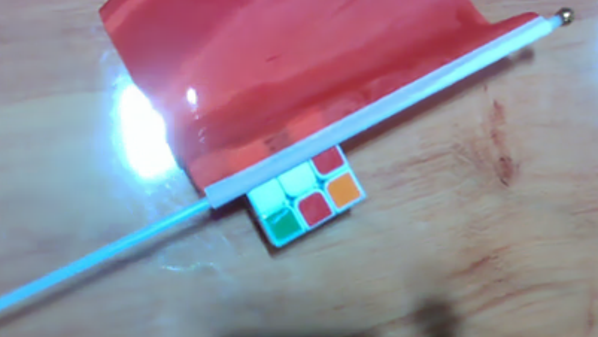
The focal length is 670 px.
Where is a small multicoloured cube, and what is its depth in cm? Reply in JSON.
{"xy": [315, 193], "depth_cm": 35.2}
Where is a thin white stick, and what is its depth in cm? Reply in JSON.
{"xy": [3, 304], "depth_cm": 40.4}
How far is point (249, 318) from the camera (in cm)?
40.9
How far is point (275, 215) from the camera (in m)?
0.352
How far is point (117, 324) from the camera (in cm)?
40.8
